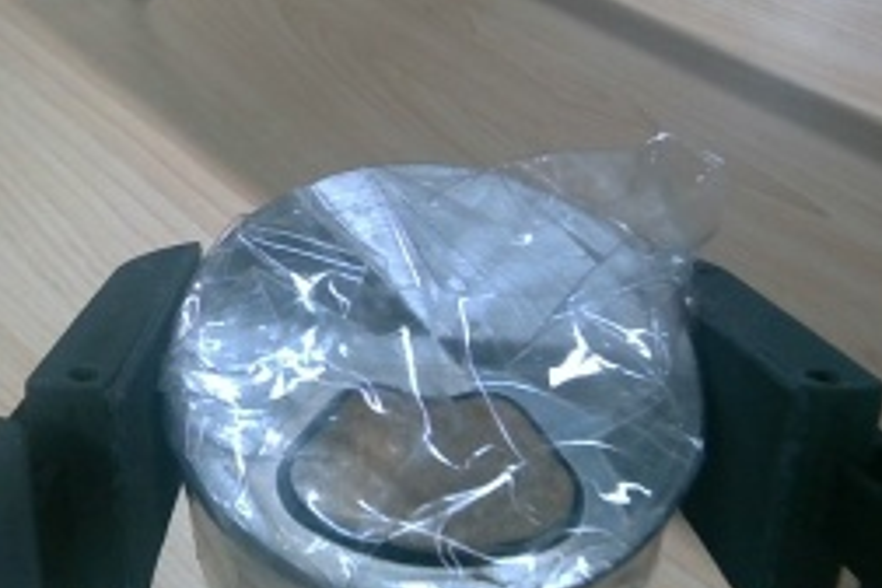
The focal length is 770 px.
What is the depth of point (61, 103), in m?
0.44
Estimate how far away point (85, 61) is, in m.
0.47
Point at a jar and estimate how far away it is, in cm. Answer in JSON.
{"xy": [446, 355], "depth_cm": 8.5}
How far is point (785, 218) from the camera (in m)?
0.37
